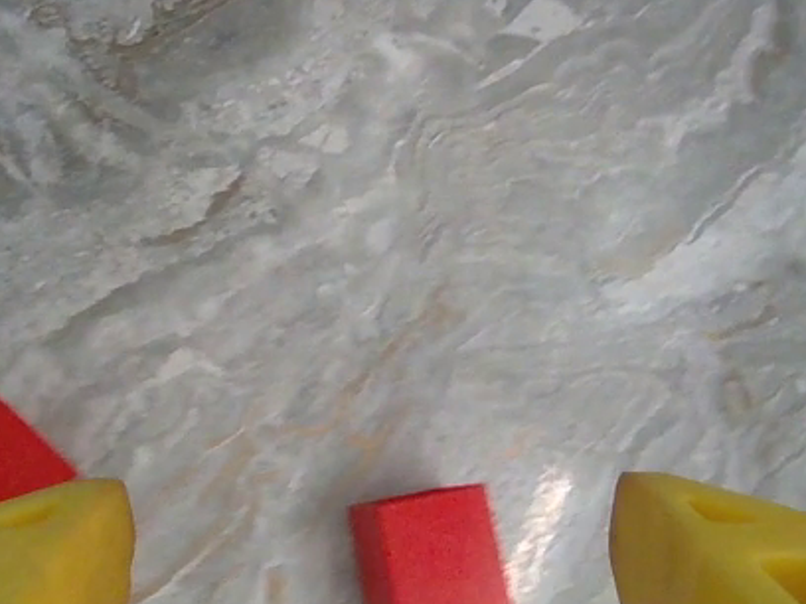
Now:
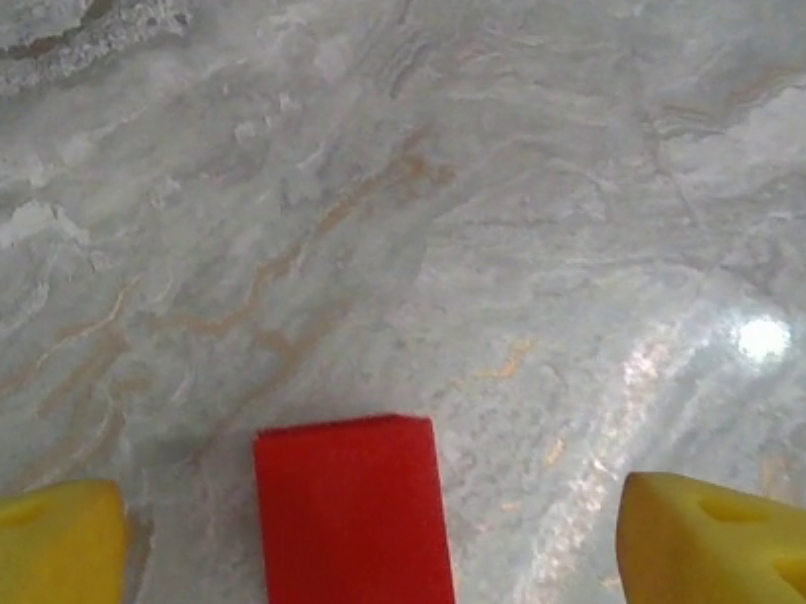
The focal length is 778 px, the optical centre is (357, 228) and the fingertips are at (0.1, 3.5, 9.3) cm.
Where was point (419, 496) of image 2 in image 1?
[479, 535]
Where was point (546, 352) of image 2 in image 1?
[538, 437]
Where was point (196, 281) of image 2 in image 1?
[300, 400]
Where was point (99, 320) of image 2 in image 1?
[235, 432]
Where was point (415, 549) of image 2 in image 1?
[481, 571]
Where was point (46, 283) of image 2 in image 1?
[196, 407]
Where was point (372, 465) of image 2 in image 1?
[445, 516]
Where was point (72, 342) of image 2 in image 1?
[218, 449]
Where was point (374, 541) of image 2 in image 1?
[457, 568]
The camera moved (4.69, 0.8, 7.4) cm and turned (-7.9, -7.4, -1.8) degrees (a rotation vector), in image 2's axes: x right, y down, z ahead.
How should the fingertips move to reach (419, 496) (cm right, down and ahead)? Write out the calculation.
In image 1: (479, 535)
Lens distortion: small
Without the rotation = (479, 535) rotated by (7.9, 7.4, 1.8) degrees = (569, 428)
Shift in x = 569 - 419 = 150 px
Pixels from centre = 569 - 357 = 212 px
Depth = (focal length · move right - pixels from centre · move ahead) / shift = (778 · 4.69 - 212 · 7.4) / 150 = (3648.82 - 1568.8) / 150 = 2080.02 / 150 = 13.9 cm
Right of the camera = (x - centre x) · depth / focal length = (419 - 357) · 13.9 / 778 = 1.1 cm
Down from the camera = (y - centre y) · depth / focal length = (496 - 228) · 13.9 / 778 = 4.8 cm
From the fingertips = (right, down, depth) - fingertips = (1.1, 4.8, 13.9) - (0.1, 3.5, 9.3) = (1.0, 1.3, 4.6) cm
Between the fingers? no
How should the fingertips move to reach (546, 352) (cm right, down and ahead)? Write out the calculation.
In image 1: (538, 437)
Lens distortion: small
Without the rotation = (538, 437) rotated by (7.9, 7.4, 1.8) degrees = (636, 338)
Shift in x = 636 - 546 = 90 px
Pixels from centre = 636 - 357 = 279 px
Depth = (focal length · move right - pixels from centre · move ahead) / shift = (778 · 4.69 - 279 · 7.4) / 90 = (3648.82 - 2064.6) / 90 = 1584.22 / 90 = 17.6 cm
Right of the camera = (x - centre x) · depth / focal length = (546 - 357) · 17.6 / 778 = 4.3 cm
Down from the camera = (y - centre y) · depth / focal length = (352 - 228) · 17.6 / 778 = 2.8 cm
From the fingertips = (right, down, depth) - fingertips = (4.3, 2.8, 17.6) - (0.1, 3.5, 9.3) = (4.2, -0.7, 8.3) cm
Between the fingers? no
